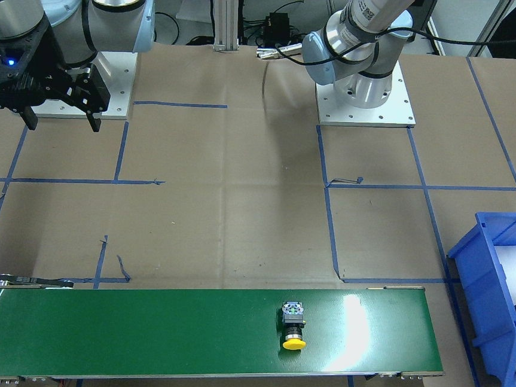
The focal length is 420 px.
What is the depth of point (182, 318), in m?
0.744
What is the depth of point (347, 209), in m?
0.954
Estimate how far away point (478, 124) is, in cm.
110.6
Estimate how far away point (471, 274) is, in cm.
83.7
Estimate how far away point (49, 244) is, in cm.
87.5
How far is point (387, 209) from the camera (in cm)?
96.4
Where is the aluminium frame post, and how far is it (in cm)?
(226, 12), 108.8 cm
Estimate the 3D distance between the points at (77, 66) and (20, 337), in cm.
62.8
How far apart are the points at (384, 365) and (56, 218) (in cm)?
72.7
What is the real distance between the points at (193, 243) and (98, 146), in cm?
35.7
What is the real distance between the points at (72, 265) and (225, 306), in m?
0.343
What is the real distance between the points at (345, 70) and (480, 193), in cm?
43.6
